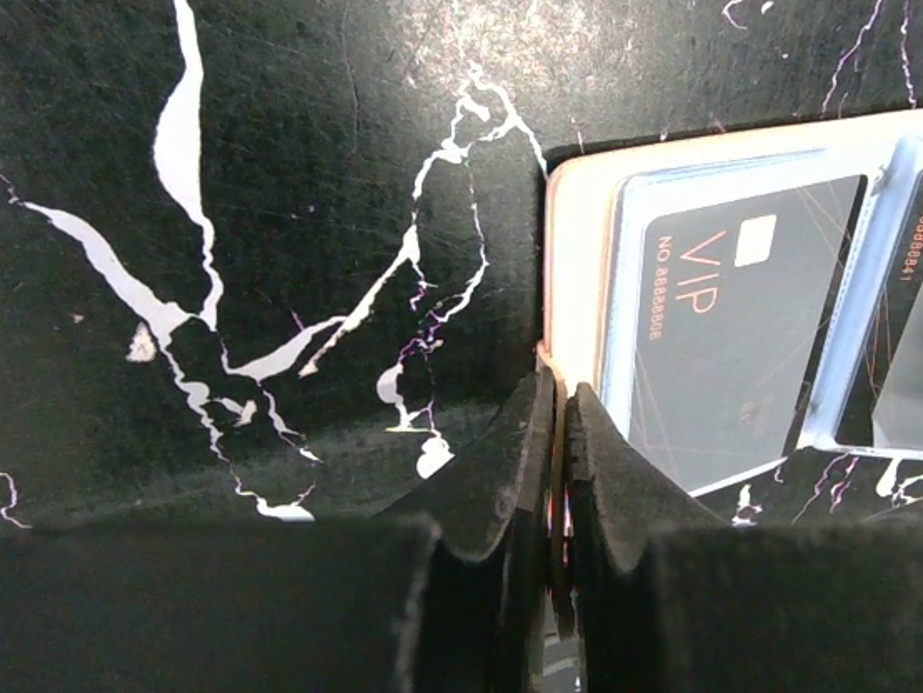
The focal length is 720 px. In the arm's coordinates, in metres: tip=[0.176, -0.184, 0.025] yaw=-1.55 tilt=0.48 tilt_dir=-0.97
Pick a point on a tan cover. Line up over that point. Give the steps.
Tan cover: pixel (575, 250)
Where the gripper would land: (539, 356)
Error right in the picture ≈ 0.007 m
Error up in the picture ≈ 0.027 m
Picture right, in the arm's axes = (cos(yaw), sin(yaw)) = (cos(-1.55), sin(-1.55)) = (0.021, -1.000)
Picture up, in the arm's axes = (-sin(yaw), cos(yaw)) = (1.000, 0.021)
Move = error right * picture right + error up * picture up = 0.007 * (0.021, -1.000) + 0.027 * (1.000, 0.021) = (0.027, -0.006) m
New position = tip + move = (0.176, -0.184) + (0.027, -0.006) = (0.203, -0.190) m
Length of the move = sqrt(0.027^2 + (-0.006)^2) = 0.028 m
Lined up before the move (within 0.02 m)? 0.028 >= 0.02, so no
